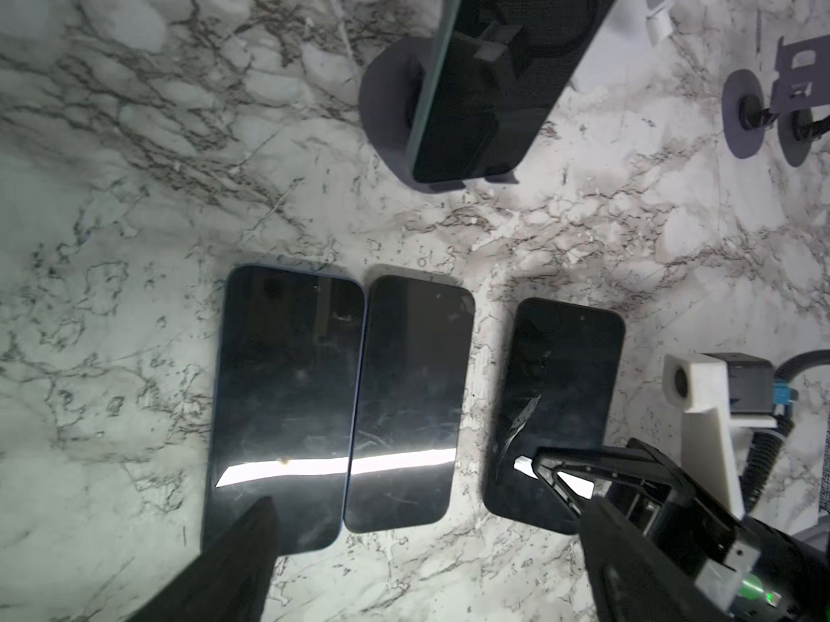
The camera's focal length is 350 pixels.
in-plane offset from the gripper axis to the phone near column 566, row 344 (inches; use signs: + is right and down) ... [4.2, 1.8]
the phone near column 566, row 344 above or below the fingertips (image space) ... above
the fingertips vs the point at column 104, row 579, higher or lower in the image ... higher
